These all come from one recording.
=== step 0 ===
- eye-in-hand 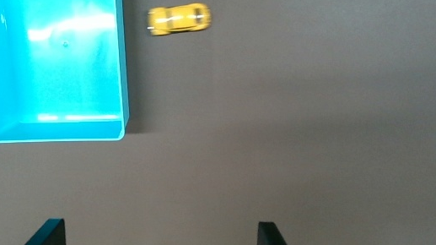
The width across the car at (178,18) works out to 4cm.
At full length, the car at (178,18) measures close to 11cm.
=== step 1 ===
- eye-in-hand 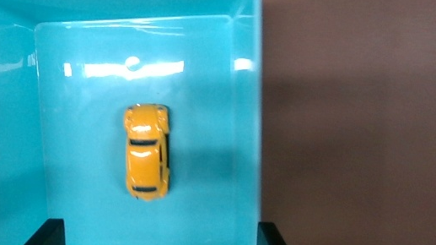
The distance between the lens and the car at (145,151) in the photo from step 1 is 34cm.
